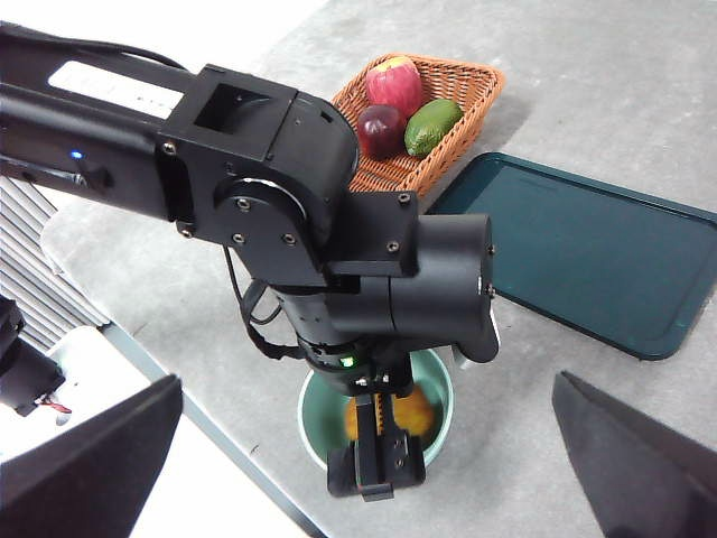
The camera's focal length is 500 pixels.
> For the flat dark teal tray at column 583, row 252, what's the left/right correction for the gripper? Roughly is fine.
Right: 20 cm.
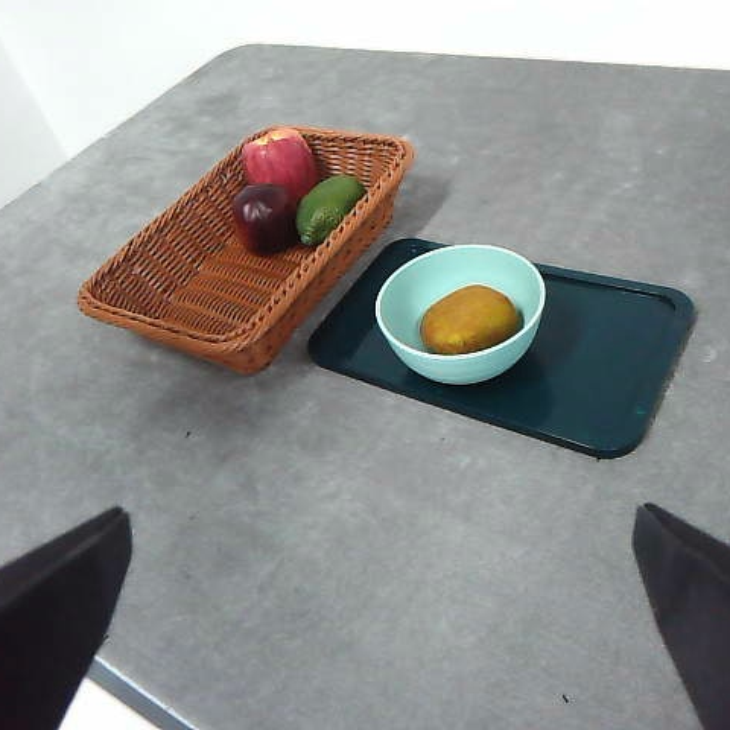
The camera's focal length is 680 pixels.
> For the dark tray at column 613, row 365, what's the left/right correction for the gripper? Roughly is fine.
Right: 16 cm.
